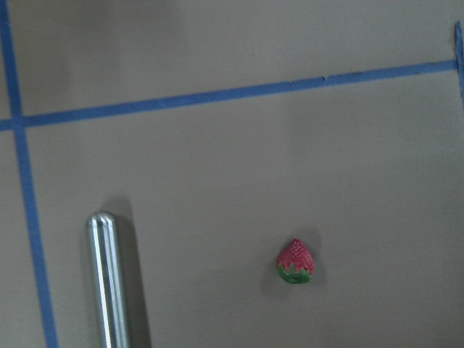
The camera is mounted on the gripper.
the strawberry, width
A rough figure will do. Answer in a sentence. The real-world width of the strawberry is close to 3 cm.
